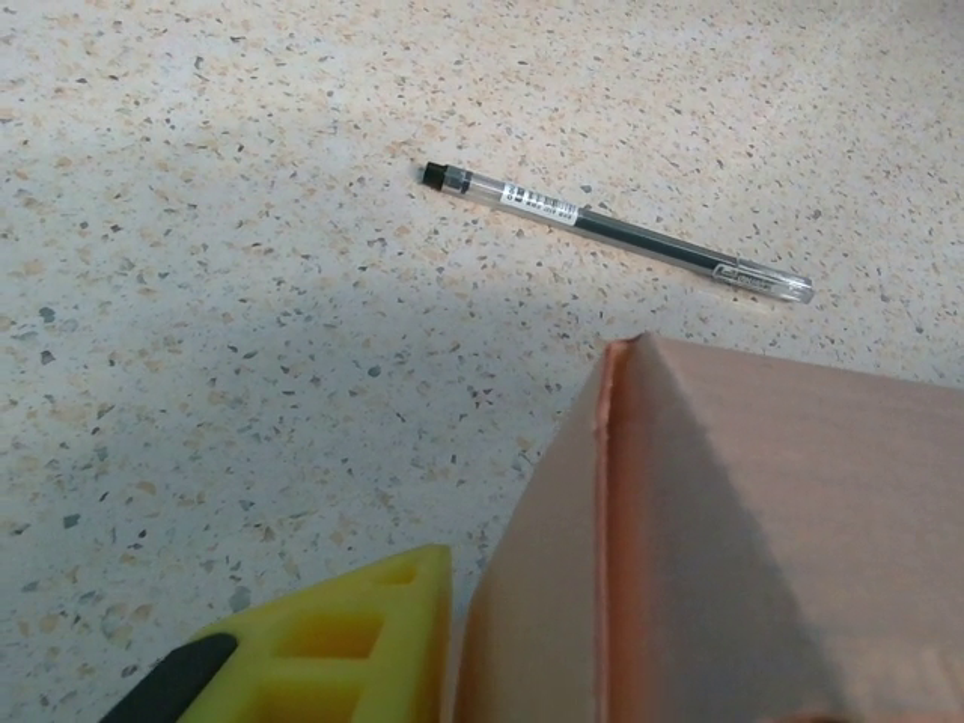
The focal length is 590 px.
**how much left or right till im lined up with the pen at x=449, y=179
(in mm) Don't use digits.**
Fourteen millimetres to the left.

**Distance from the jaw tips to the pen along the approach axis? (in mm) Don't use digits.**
One hundred twenty-eight millimetres.

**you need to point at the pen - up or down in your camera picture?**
Up.

